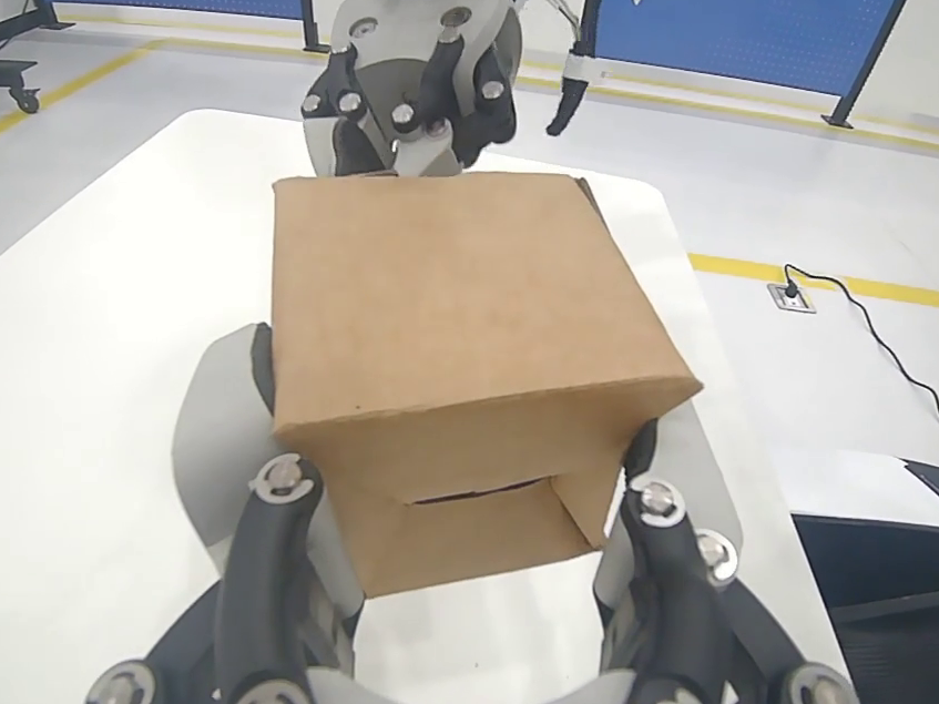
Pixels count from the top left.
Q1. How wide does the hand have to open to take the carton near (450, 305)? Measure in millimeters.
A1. 76 mm.

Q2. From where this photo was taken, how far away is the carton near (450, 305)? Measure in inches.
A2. 4.2 in.

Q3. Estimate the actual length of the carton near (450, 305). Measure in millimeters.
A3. 109 mm.

